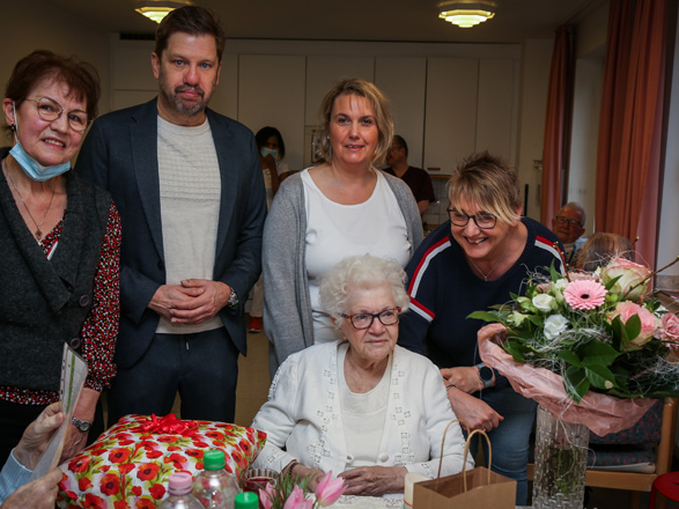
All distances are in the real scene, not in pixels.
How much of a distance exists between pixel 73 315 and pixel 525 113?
20.2 feet

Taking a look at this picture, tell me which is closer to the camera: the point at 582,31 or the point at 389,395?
the point at 389,395

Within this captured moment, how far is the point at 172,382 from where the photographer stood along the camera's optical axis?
2.14 m

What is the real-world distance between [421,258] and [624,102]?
9.68 ft

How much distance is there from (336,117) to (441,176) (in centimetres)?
544

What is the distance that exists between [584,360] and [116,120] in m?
1.53

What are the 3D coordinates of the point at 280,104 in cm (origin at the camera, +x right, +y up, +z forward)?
(-65, 166, 756)

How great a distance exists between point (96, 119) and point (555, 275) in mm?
1394

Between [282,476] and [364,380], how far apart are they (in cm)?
60

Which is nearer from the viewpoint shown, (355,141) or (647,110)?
(355,141)

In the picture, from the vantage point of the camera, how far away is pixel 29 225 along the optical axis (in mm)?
1708

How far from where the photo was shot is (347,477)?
175 cm

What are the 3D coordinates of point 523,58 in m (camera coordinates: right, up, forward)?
(1.91, 2.04, 7.13)

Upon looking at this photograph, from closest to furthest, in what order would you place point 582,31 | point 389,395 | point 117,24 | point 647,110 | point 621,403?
1. point 621,403
2. point 389,395
3. point 647,110
4. point 582,31
5. point 117,24

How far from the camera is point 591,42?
5.64 m

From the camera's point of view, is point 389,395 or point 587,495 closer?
point 389,395

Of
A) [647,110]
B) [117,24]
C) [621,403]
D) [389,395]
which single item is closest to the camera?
[621,403]

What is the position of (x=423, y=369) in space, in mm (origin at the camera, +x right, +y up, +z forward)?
(243, -331, 1970)

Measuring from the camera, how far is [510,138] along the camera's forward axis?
7481 mm

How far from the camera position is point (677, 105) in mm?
3872

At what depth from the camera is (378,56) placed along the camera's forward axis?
750 centimetres

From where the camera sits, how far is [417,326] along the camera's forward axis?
83.2 inches

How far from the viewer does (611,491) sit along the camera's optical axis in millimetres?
3350
